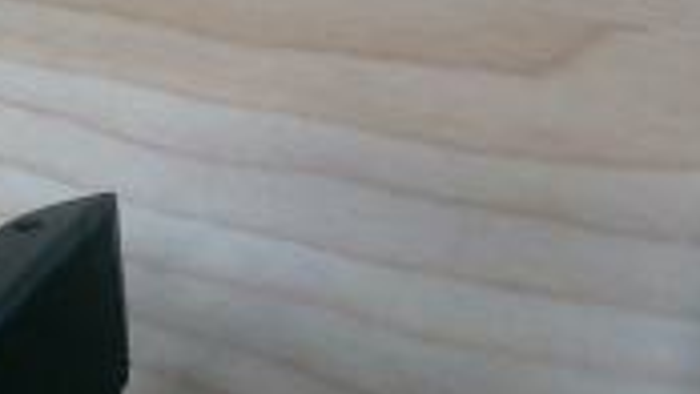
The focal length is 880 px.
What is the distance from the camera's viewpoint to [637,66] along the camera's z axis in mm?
127

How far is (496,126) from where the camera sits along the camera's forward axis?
12.4cm

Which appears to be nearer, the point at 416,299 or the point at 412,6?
the point at 416,299

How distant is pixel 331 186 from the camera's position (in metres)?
0.121

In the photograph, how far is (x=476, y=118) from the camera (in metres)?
0.125

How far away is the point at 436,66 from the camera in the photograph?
130 millimetres

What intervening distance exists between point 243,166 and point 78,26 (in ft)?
0.128

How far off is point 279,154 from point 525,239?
36 millimetres

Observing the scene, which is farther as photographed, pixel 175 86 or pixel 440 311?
pixel 175 86

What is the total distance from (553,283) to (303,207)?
0.114 feet

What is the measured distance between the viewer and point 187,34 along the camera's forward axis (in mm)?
136

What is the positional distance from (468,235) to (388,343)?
0.061 ft

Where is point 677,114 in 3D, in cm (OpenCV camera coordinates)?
(4.6, -1.2, 12.3)

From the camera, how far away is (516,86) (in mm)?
127

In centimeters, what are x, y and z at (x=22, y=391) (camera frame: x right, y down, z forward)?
(-2.7, 1.6, 7.2)

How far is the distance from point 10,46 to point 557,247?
0.292ft

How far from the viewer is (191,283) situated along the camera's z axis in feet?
0.377

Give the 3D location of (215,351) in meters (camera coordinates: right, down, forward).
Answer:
(-0.017, 0.019, 0.110)

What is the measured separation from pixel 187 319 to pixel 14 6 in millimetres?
65

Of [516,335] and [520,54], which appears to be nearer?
[516,335]

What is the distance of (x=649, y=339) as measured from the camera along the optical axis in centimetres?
10.6
